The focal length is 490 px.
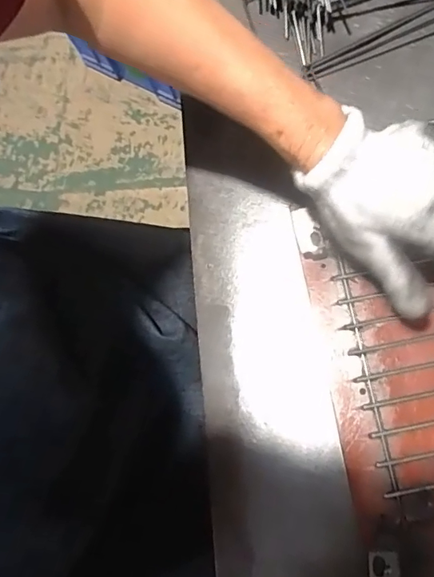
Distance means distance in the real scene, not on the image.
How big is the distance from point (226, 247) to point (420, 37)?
0.897ft

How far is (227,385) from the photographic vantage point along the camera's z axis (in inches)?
15.43

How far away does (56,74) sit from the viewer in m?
1.417

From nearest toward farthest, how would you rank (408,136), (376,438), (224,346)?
(408,136), (376,438), (224,346)

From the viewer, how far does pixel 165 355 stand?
1.617 ft

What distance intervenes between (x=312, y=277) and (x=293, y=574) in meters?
0.212

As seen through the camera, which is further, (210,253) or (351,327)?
(210,253)

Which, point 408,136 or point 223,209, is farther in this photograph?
point 223,209

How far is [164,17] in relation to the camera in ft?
0.940

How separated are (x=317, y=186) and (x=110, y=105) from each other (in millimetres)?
1175

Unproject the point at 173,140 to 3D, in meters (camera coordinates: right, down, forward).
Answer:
(-0.098, -0.395, 1.296)

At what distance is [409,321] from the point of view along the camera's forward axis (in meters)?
0.353

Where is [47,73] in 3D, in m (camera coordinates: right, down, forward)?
(-0.451, -0.605, 1.423)

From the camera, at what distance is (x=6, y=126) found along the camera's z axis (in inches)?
54.23

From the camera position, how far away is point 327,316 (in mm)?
372

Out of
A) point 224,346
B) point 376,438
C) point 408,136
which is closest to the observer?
point 408,136

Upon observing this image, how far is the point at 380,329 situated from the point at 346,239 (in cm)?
8.2

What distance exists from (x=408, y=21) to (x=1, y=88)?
4.097ft

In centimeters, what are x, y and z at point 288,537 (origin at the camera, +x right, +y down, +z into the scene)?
(5.5, 17.4, 34.5)

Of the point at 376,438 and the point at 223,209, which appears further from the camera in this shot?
the point at 223,209

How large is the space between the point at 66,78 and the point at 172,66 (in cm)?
124.5

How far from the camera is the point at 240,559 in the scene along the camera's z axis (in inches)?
13.92

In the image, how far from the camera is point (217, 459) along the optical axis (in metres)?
0.386
